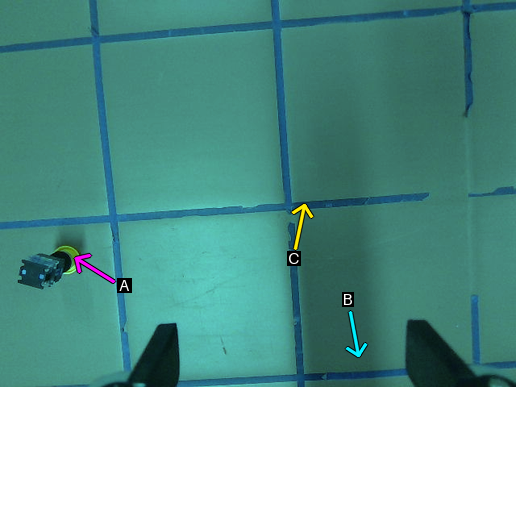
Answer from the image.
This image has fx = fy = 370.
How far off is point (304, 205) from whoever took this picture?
50.4 cm

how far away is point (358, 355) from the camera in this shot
51.7 cm

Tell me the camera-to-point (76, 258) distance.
51.1 cm

